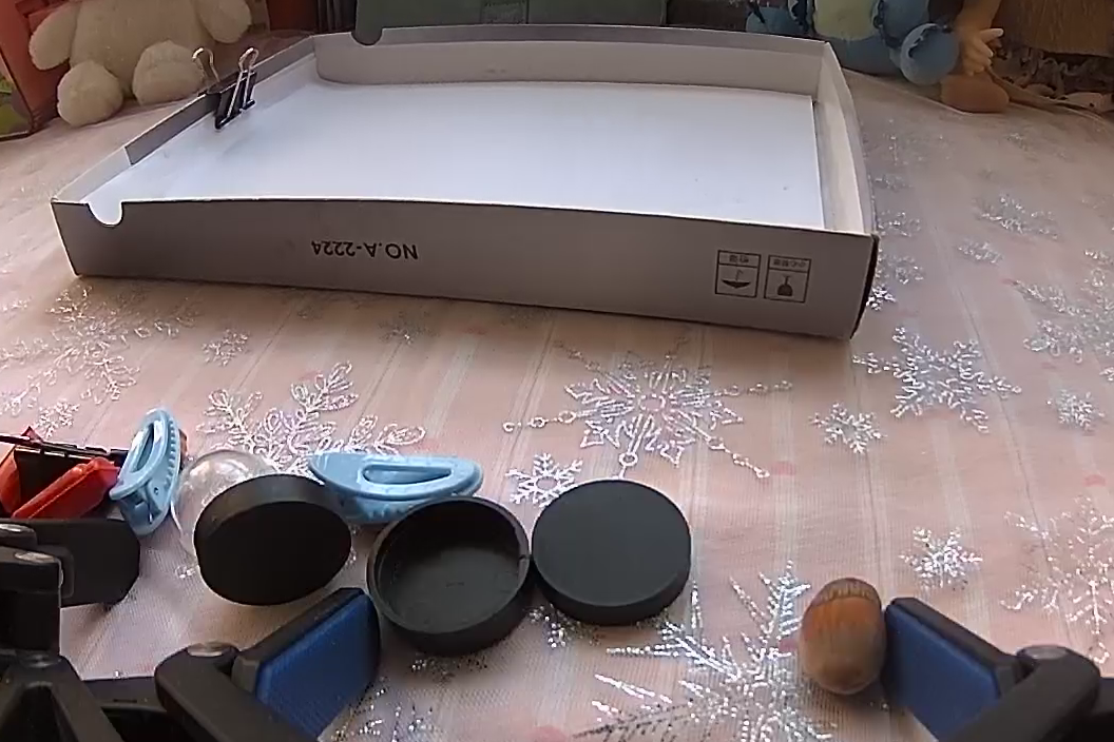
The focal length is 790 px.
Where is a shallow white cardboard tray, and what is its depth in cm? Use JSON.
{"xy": [682, 175], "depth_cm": 31.2}
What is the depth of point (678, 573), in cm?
15.8
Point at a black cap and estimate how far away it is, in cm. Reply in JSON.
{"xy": [611, 546], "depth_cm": 16.3}
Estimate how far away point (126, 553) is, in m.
0.154
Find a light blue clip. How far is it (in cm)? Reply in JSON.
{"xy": [377, 489], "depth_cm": 16.7}
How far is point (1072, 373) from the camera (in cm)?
22.3
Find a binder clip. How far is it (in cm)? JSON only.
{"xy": [230, 99], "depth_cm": 34.4}
